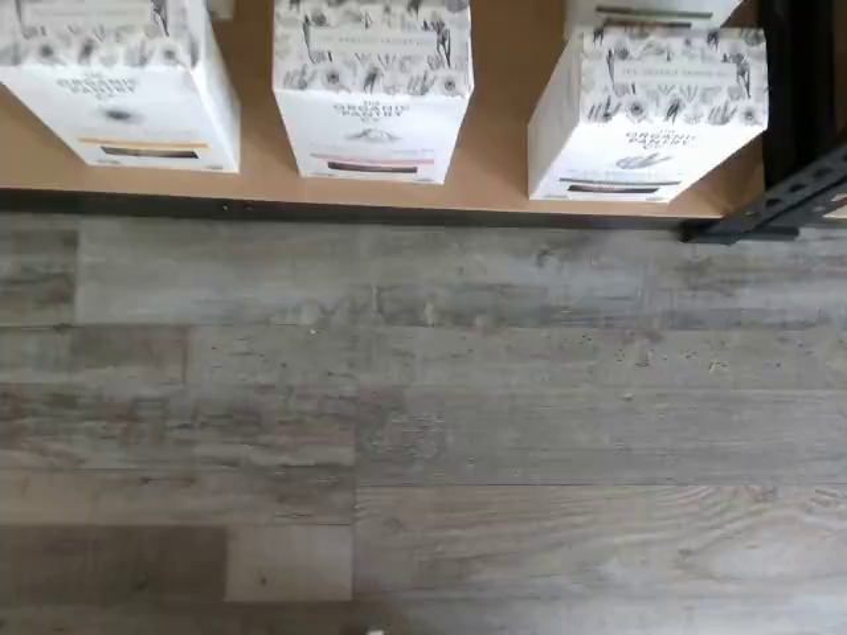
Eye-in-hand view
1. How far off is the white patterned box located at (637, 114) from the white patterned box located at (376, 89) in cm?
16.1
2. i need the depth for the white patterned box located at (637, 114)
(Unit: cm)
49.6
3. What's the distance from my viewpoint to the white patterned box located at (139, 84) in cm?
49.9
